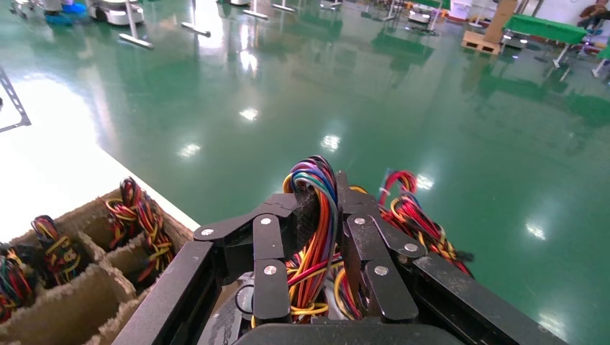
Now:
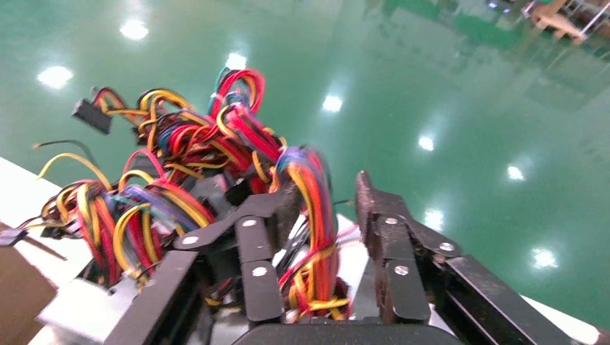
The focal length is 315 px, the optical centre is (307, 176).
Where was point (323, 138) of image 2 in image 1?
hidden
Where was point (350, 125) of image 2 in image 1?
[451, 206]
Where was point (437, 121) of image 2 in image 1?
[551, 207]
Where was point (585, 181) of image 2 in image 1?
out of view
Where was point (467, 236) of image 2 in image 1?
out of view
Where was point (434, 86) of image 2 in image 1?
[544, 170]
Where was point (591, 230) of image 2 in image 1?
out of view
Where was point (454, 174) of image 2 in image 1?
[579, 269]
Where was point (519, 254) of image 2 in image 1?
out of view
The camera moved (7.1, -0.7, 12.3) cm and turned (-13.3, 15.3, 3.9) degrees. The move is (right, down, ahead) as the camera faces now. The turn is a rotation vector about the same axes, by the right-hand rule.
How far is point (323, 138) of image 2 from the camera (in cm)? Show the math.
In image 1: hidden, so can't triangulate
Depth ≈ 175.3 cm
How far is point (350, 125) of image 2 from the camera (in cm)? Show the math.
In image 1: (451, 206)
Lens distortion: small
Corrected for the turn = (451, 206) rotated by (13.3, -15.3, -3.9) degrees = (358, 126)
Shift in x = 358 − 350 = 8 px, too small to triangulate
Depth ≈ 186.5 cm
